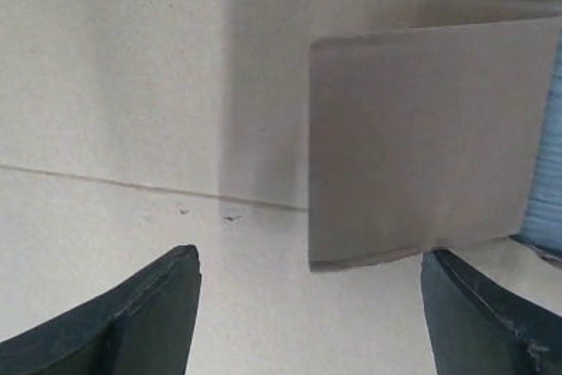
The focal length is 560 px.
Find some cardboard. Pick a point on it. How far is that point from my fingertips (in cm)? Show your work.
Where the fingertips would meet: at (305, 254), depth ~ 14.9 cm
Cardboard: at (426, 117), depth ~ 12.3 cm
Forward = object depth - fingertip depth = 12.3 - 14.9 = -2.6 cm
Right of the fingertips ~ 2.7 cm
Down from the fingertips ~ -3.3 cm
Distance = sqrt(forward**2 + right**2 + down**2) = sqrt((-2.6)**2 + 2.7**2 + (-3.3)**2) = 5.0 cm
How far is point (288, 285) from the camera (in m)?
0.179
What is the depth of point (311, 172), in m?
0.127
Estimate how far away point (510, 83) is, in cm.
12.3
